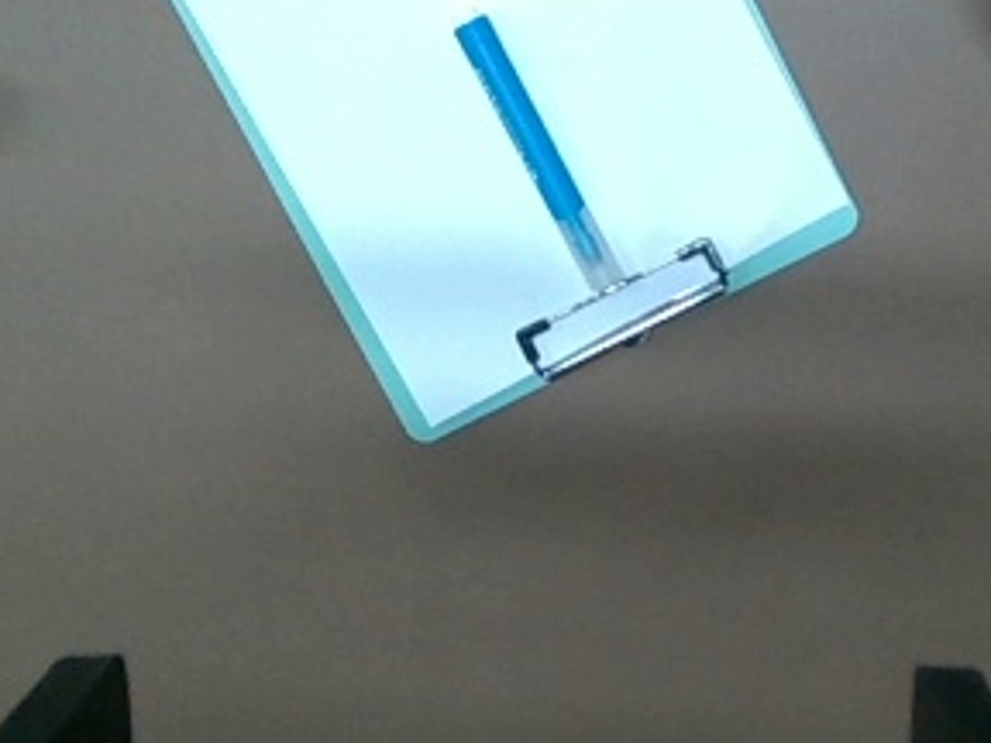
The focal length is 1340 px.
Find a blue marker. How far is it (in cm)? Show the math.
Position in the image: (480, 36)
Edges: (468, 21), (611, 288)
Span in pixels = √((611 - 468)² + (288 - 21)²) = 303 px
Actual span ≈ 13.0 cm
Distance from the camera = focal length × actual span / span in pixels = 1340 × 13.0 / 303 = 57.5 cm
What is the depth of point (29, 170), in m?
0.583
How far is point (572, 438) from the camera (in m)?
0.598
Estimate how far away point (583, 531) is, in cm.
60.4
